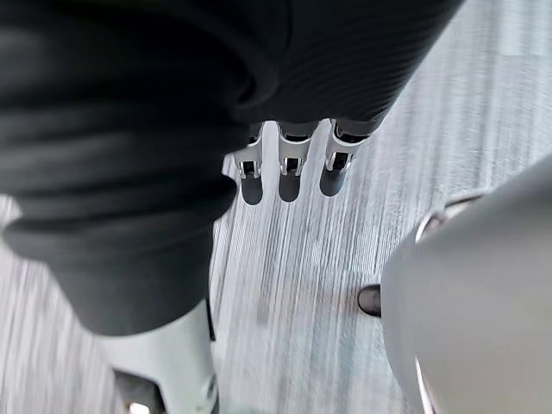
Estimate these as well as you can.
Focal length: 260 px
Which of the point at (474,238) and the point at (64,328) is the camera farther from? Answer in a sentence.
The point at (64,328) is the more distant one.
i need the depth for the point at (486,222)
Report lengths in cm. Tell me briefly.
About 10 cm.
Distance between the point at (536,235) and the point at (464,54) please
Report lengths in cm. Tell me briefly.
Close to 62 cm.
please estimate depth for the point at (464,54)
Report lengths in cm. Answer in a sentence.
The depth is 52 cm.
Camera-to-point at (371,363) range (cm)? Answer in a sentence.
I'd say 52 cm.
